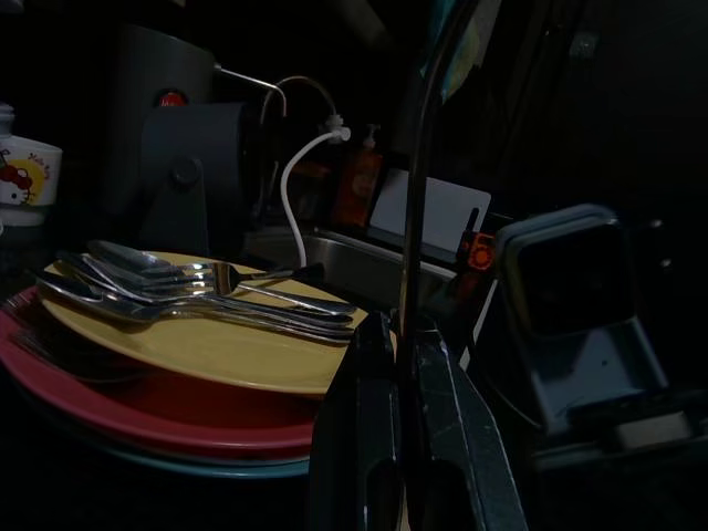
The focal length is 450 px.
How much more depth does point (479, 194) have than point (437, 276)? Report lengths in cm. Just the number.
14.2
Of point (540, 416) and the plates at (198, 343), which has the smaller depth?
point (540, 416)
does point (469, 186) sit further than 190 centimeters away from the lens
no
